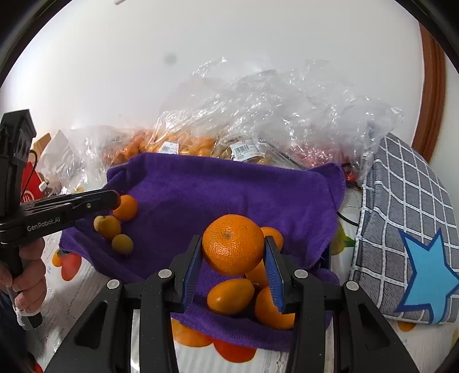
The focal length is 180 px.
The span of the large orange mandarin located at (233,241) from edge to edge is 4 centimetres.
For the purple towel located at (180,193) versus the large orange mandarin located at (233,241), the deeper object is the purple towel.
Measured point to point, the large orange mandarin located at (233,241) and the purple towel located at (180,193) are 19 centimetres apart.
